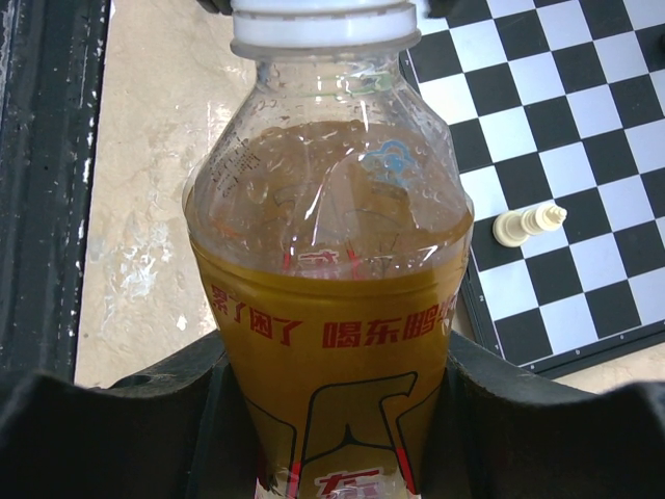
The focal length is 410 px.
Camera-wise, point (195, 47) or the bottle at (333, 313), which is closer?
bottle at (333, 313)
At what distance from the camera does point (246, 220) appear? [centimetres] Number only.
6.7
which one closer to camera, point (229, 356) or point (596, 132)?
point (229, 356)
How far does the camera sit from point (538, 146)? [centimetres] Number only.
29.7
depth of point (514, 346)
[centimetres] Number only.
28.4
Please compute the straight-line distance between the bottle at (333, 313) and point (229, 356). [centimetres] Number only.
3.1
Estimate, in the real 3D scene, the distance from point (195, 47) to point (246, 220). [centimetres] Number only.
30.0
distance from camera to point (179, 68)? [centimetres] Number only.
30.5
